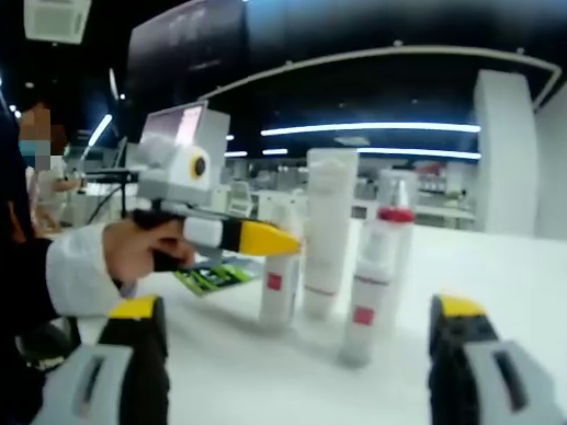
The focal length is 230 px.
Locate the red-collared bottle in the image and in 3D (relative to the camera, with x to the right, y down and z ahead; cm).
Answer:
[371, 283], at (6.1, 5.1, 14.8)

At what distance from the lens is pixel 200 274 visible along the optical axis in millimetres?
347

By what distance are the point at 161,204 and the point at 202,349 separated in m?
0.145

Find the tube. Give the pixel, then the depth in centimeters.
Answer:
(329, 228), 23.1 centimeters

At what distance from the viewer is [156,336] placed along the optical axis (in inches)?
2.83

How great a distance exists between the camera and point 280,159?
5.407 metres

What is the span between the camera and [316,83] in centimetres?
352.4

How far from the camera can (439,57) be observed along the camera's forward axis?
1937 millimetres

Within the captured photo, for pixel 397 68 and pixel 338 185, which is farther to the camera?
pixel 397 68

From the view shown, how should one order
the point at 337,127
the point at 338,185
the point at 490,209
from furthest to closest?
the point at 337,127, the point at 490,209, the point at 338,185

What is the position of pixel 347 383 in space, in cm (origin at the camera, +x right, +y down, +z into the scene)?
(4.8, 13.9, 14.1)

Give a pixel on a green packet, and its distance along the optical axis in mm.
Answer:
(208, 275), 348 mm

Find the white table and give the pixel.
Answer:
[279,401]

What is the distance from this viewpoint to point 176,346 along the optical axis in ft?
0.563

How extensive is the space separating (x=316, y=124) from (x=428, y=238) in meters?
4.710

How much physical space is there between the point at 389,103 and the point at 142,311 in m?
4.570

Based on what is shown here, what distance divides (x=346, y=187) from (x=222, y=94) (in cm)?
505.7

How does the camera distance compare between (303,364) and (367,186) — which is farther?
(367,186)

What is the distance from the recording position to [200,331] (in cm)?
20.5

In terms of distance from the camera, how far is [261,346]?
7.59 inches

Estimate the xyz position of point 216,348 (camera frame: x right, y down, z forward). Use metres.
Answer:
(-0.064, 0.128, 0.181)
